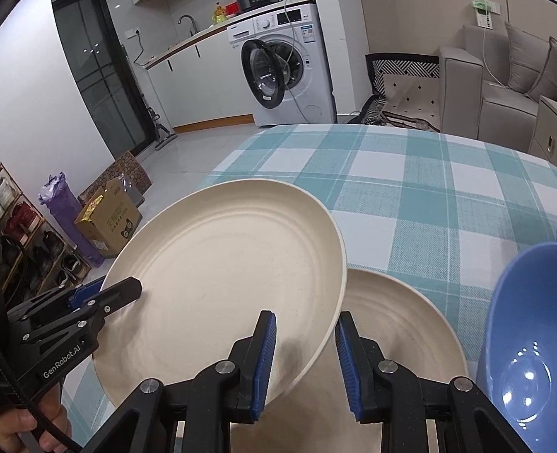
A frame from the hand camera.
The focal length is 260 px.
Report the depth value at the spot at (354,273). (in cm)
19.7 cm
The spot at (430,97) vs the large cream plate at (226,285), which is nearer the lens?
the large cream plate at (226,285)
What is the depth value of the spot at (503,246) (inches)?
7.6 in
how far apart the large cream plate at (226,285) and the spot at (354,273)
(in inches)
4.0 in
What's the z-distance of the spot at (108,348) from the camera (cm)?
14.1 cm
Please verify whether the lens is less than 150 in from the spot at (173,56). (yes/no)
yes
